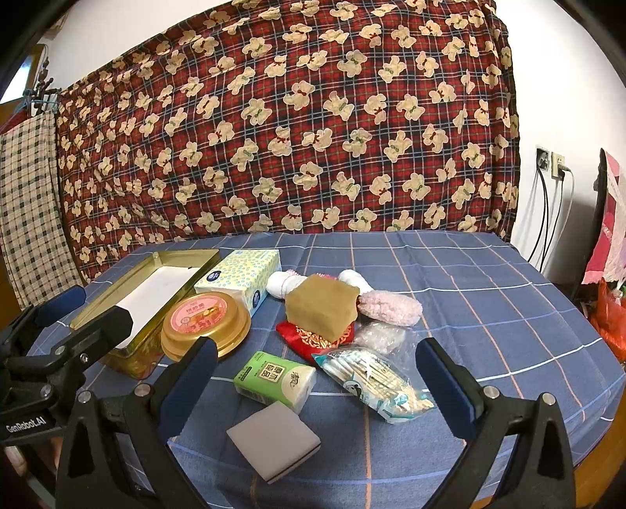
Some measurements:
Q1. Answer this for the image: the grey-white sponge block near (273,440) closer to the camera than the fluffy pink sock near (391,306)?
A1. yes

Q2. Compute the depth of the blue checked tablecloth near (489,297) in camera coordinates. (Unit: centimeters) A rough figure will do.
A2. Depth: 32 centimeters.

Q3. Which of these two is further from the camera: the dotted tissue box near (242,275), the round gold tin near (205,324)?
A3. The dotted tissue box is further away.

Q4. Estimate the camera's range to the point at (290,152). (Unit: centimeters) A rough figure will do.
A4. Close to 53 centimeters.

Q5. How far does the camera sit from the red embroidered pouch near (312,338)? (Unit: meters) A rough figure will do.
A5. Looks like 0.25 meters.

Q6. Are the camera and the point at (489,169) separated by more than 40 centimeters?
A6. yes

